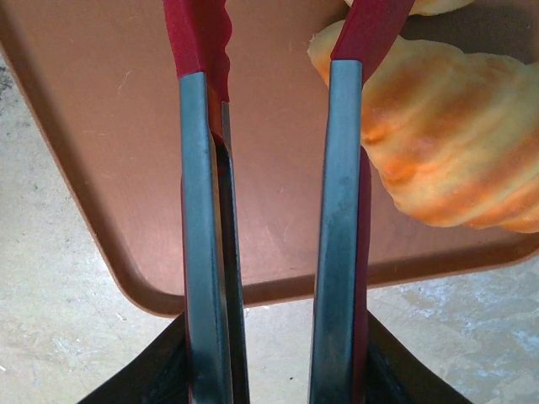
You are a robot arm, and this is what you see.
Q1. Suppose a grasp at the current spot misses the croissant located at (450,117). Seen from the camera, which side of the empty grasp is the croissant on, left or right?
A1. Right

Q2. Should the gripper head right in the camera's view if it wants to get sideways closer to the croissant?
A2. Yes

